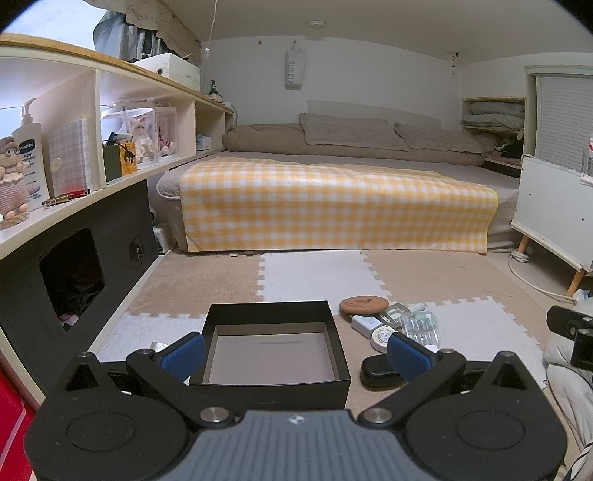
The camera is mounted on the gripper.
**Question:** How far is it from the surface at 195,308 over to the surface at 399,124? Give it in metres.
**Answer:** 2.135

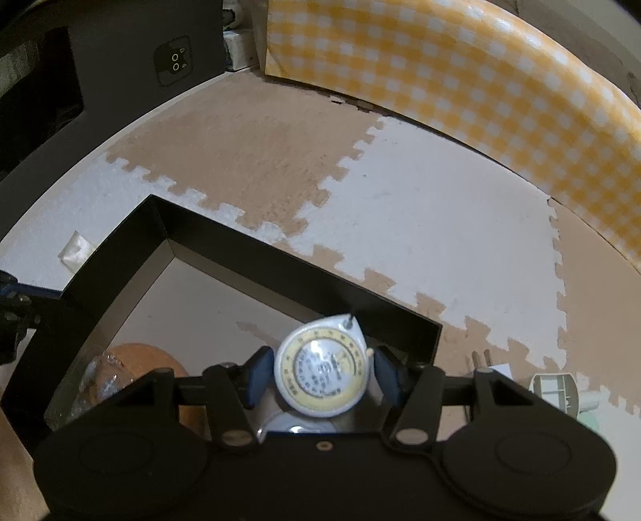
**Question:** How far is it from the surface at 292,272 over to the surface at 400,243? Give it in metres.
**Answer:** 0.133

